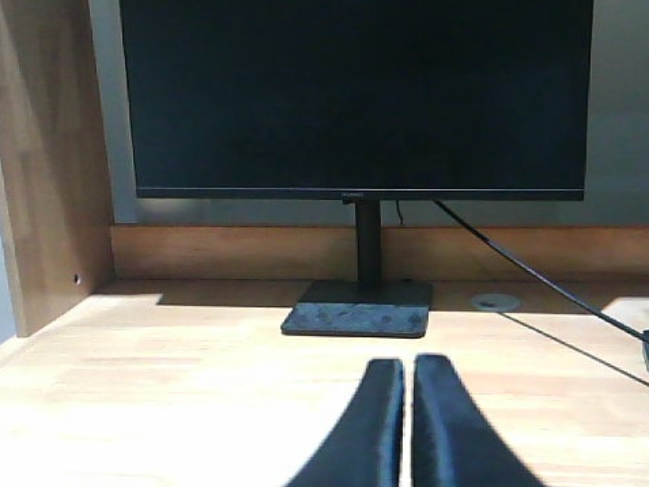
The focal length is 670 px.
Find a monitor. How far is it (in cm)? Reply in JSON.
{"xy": [354, 68], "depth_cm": 76.7}
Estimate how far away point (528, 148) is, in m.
0.769
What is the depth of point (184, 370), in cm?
70.5
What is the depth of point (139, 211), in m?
1.002
